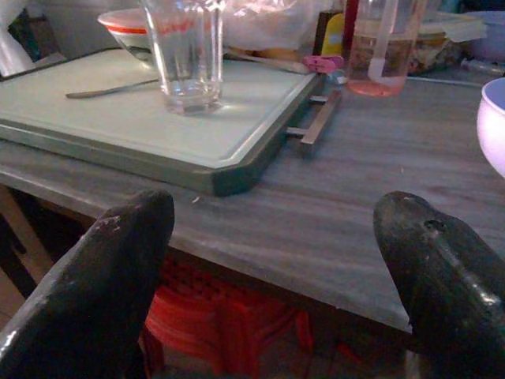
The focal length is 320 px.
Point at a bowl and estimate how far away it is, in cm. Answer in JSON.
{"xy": [491, 108], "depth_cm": 21.0}
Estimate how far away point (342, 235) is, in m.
0.199
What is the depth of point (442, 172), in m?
0.253
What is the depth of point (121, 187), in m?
0.237
